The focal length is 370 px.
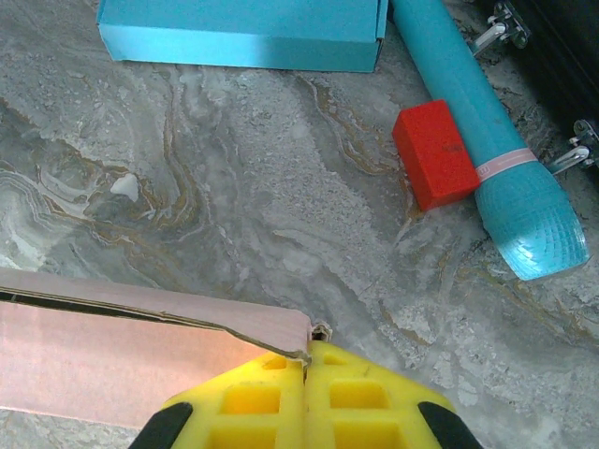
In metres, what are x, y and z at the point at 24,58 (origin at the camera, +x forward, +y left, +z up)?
(0.284, 0.217, 0.131)

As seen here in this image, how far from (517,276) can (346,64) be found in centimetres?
18.1

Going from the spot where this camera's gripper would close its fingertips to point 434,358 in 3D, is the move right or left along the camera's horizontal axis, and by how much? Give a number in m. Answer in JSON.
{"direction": "right", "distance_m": 0.079}

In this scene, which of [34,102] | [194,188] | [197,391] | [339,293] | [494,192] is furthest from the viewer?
[34,102]

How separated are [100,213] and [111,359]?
180 mm

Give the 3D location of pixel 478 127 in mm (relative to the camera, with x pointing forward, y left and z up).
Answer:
(216, -106, 58)

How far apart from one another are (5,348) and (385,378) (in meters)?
0.106

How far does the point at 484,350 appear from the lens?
0.716 ft

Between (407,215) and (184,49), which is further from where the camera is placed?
(184,49)

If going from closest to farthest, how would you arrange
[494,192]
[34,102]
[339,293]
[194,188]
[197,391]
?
1. [197,391]
2. [494,192]
3. [339,293]
4. [194,188]
5. [34,102]

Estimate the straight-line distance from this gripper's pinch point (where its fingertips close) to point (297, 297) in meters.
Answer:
0.139

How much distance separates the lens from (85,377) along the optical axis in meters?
0.102

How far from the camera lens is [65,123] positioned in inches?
10.61

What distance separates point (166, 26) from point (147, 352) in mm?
231

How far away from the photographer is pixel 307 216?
24.3 centimetres

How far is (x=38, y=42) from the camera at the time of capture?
0.943ft

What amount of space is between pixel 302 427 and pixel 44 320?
8.3 cm

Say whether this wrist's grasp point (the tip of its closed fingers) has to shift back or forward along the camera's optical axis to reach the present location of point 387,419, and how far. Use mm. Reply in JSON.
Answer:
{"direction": "back", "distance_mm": 34}

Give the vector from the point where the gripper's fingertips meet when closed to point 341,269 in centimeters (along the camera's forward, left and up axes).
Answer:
(14.1, -2.5, 0.7)

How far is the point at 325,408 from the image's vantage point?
6.3cm

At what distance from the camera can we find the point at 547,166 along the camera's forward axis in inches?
8.87

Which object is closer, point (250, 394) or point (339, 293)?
point (250, 394)

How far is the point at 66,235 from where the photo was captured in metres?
0.249

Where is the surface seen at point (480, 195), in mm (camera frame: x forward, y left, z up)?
(216, -107, 17)

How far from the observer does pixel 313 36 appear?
241 millimetres

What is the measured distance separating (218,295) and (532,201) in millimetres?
190
